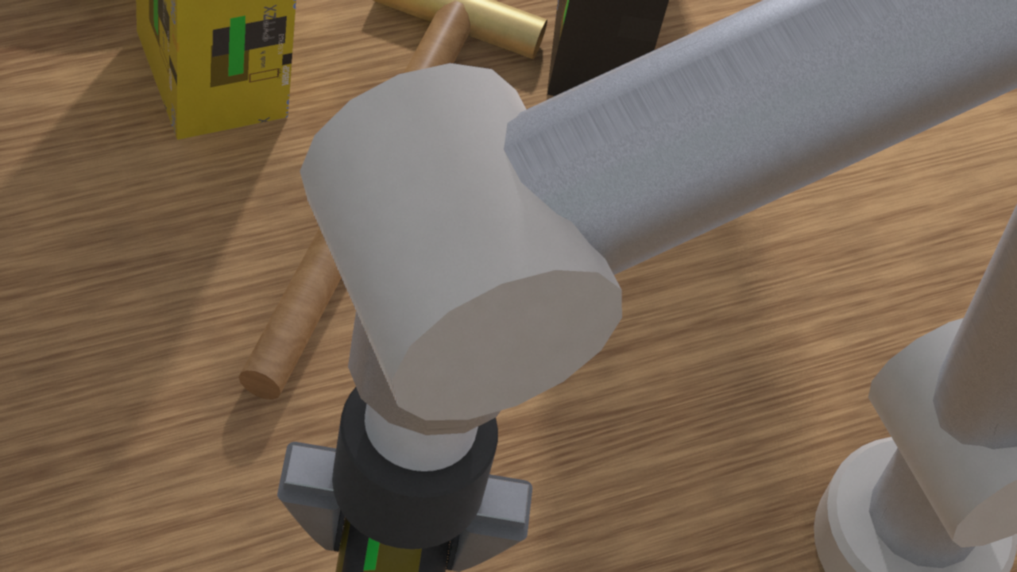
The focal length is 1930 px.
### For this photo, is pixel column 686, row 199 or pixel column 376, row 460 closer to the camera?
Pixel column 686, row 199.

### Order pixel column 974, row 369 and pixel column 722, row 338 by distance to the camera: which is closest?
Pixel column 974, row 369.

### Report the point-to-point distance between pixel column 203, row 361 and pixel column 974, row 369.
16.7 inches.

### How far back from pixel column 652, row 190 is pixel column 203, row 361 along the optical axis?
18.2 inches.

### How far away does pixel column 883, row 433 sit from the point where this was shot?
43.4 inches.

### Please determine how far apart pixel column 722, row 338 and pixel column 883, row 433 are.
4.2 inches.

